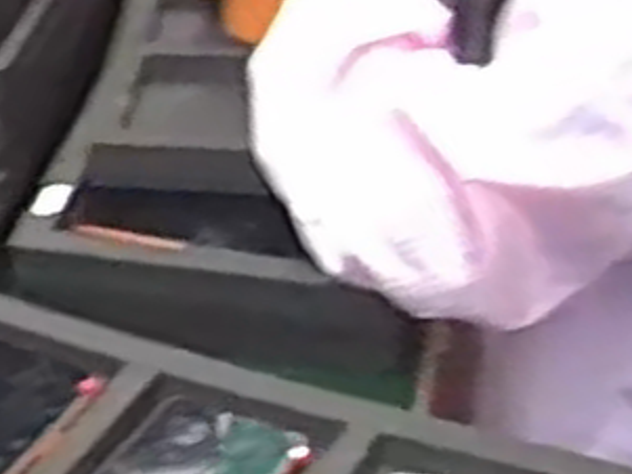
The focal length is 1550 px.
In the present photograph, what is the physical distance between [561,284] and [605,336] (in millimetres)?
133

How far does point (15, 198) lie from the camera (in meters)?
0.887

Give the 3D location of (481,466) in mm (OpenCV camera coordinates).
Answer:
(72, 102, 718)

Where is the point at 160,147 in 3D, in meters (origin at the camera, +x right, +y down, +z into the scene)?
(-0.094, -0.054, 0.948)

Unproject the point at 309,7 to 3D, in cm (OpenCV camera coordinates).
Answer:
(-0.4, -13.9, 95.3)

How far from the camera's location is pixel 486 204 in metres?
0.811

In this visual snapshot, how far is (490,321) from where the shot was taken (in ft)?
2.864

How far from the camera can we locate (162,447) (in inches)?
29.20

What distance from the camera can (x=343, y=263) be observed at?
2.750ft

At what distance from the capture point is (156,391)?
2.512ft

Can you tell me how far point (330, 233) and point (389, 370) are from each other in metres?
0.100

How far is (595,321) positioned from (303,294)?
205 millimetres

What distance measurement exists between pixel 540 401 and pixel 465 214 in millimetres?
229

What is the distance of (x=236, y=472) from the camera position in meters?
0.726

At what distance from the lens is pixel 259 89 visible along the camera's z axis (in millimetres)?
935

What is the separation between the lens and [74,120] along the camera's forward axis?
996 millimetres
